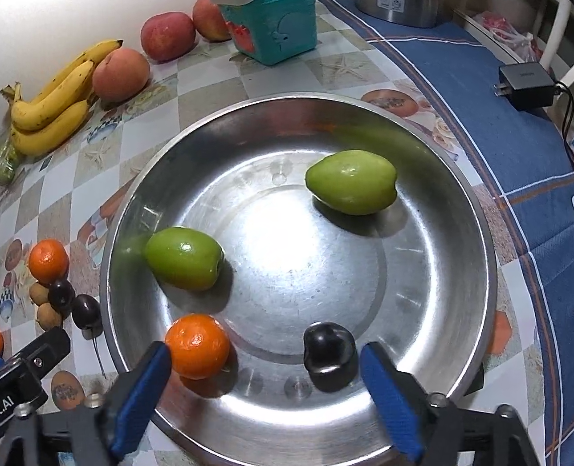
Query: Need depth of point (405, 269) from the camera.
Options: 156 mm | 82 mm
Result: 156 mm
Query: What's the depth of point (156, 270) in this frame?
Options: 148 mm | 90 mm
Result: 148 mm
Query: I want to know how far point (473, 346) is from point (156, 270).
Options: 1915 mm | 398 mm | 873 mm | 182 mm
Result: 182 mm
Query: I'd like to know the distance between point (372, 138) and point (405, 269).
Options: 50 mm | 90 mm | 292 mm | 162 mm
Result: 90 mm
